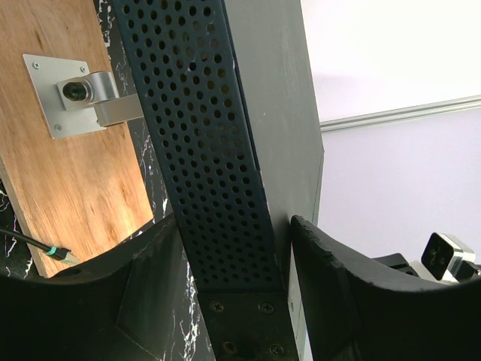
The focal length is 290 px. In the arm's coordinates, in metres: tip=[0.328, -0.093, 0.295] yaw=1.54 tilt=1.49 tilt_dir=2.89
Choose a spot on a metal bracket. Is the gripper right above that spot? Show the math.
Metal bracket: pixel (80, 103)
Where the gripper would land: (237, 221)
Error right in the picture ≈ 0.070 m (as if seen from straight overhead; perspective puts the point's pixel left of the landing spot)
Error up in the picture ≈ 0.208 m
Picture right, in the arm's axes = (cos(yaw), sin(yaw)) = (cos(1.54), sin(1.54)) = (0.031, 1.000)
Picture up, in the arm's axes = (-sin(yaw), cos(yaw)) = (-1.000, 0.031)
Move = error right * picture right + error up * picture up = 0.070 * (0.031, 1.000) + 0.208 * (-1.000, 0.031) = (-0.206, 0.076) m
Goal = tip + move = (0.328, -0.093) + (-0.206, 0.076) = (0.122, -0.017) m
Length of the move = sqrt((-0.206)^2 + 0.076^2) = 0.220 m
Lined up (within 0.02 m)? 0.220 >= 0.02, so no
